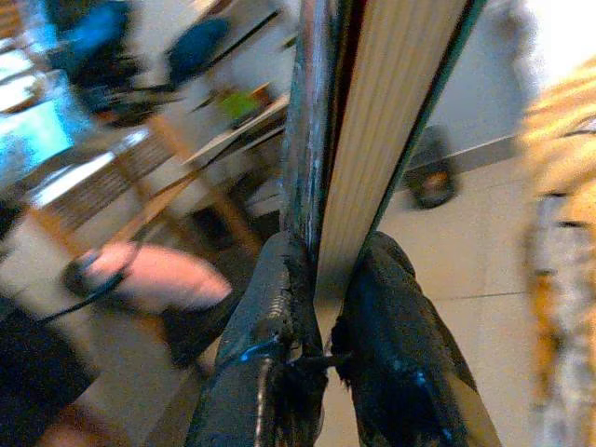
Pick the nearer of the point at (556, 227) and the book located at (391, 111).
A. the book located at (391, 111)
B. the point at (556, 227)
Answer: A
Estimate the distance that separates the book located at (391, 111) and the point at (347, 280).
A. 1.9 centimetres
B. 3.8 centimetres
Answer: B
How far does the point at (320, 252) lie from the point of view of this shot?
A. 7.1 centimetres
B. 0.9 centimetres
C. 3.5 centimetres
D. 1.8 centimetres
Answer: A
Tell me the distance between the camera and the point at (388, 182).
A. 3.1 centimetres
B. 6.0 centimetres
Answer: B
Of the two, the point at (355, 292) and the point at (594, 365), which is closest to the camera?
A. the point at (355, 292)
B. the point at (594, 365)
Answer: A
